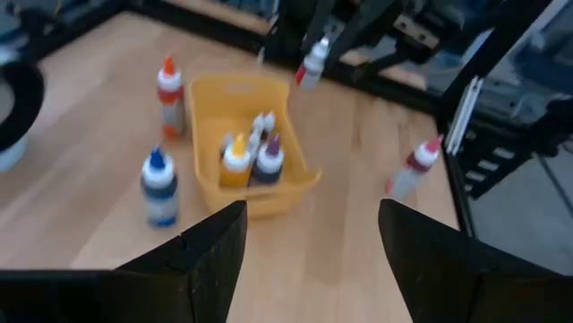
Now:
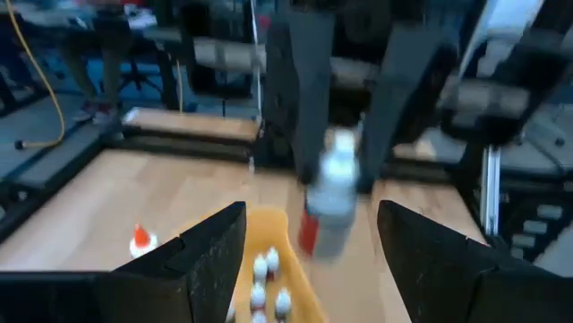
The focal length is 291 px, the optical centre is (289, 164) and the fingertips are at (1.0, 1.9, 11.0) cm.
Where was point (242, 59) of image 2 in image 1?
out of view
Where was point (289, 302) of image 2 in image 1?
[280, 155]
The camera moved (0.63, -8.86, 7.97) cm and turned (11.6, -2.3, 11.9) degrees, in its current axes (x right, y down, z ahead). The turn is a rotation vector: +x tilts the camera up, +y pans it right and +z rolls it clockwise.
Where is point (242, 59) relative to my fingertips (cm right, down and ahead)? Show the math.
In image 1: out of view, so can't triangulate
Depth by eye ~ 15.5 cm
Right of the camera = (x - centre x) * depth / focal length = (242 - 289) * 15.5 / 291 = -2.5 cm
Down from the camera = (y - centre y) * depth / focal length = (59 - 164) * 15.5 / 291 = -5.6 cm
From the fingertips = (right, down, depth) - fingertips = (-2.5, -5.6, 15.5) - (1.0, 1.9, 11.0) = (-3.5, -7.5, 4.5) cm
Would closing now pinch that exact spot? no
